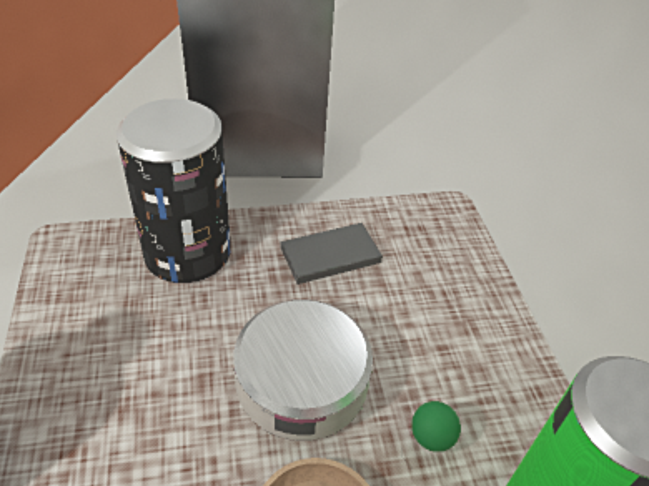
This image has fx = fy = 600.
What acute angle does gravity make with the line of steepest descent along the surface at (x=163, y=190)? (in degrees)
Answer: 0 degrees
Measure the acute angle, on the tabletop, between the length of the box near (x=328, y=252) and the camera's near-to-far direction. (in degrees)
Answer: 65 degrees
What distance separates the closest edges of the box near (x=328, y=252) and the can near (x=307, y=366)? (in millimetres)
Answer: 38 millimeters
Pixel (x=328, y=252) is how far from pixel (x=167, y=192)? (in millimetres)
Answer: 140 millimeters
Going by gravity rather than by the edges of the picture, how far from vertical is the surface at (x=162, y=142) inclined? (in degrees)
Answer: 90 degrees
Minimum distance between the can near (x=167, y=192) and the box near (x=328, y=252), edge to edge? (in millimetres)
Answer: 39 millimeters
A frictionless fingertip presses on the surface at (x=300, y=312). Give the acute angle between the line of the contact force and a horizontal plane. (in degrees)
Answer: 90 degrees
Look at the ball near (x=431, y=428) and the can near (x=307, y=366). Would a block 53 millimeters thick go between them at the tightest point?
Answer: no
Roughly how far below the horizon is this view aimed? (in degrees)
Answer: 46 degrees
